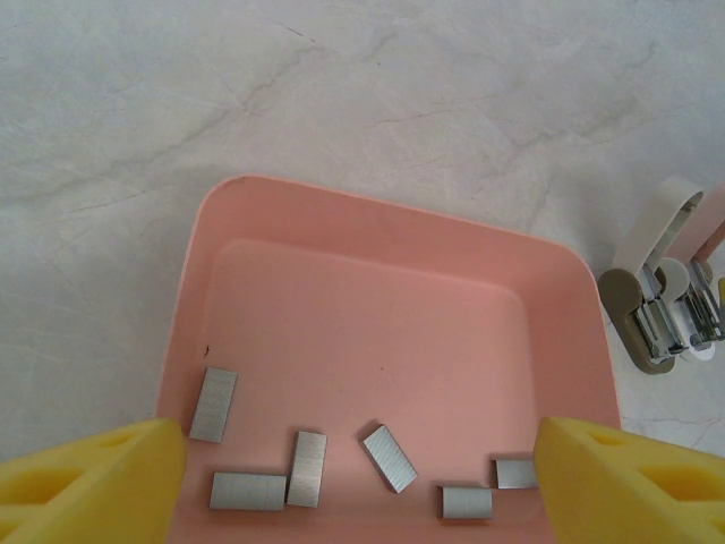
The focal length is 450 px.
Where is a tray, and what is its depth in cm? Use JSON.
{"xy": [385, 307], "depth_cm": 21.5}
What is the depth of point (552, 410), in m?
0.218
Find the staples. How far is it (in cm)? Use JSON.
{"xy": [387, 459], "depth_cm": 18.5}
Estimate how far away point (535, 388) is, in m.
0.227
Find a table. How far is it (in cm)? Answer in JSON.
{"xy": [453, 102], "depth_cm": 28.5}
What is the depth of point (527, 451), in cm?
21.4
